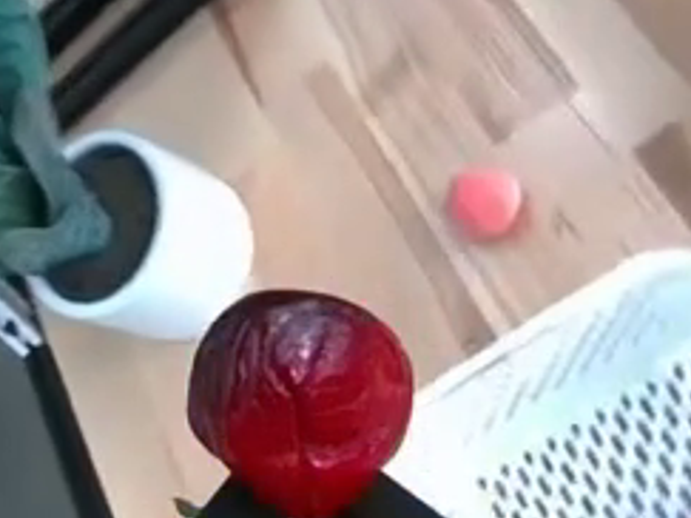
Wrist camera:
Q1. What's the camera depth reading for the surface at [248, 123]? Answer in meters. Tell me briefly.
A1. Looks like 0.499 m.

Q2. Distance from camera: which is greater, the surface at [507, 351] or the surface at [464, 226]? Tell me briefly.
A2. The surface at [464, 226], I'd say.

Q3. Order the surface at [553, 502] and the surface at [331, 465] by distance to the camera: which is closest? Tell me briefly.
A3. the surface at [331, 465]

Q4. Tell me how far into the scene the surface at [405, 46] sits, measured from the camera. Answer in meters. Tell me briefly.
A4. 0.467 m or so.

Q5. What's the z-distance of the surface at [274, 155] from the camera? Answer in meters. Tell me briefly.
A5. It's 0.488 m away.

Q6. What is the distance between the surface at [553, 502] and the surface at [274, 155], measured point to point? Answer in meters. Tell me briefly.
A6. Best guess: 0.224 m.

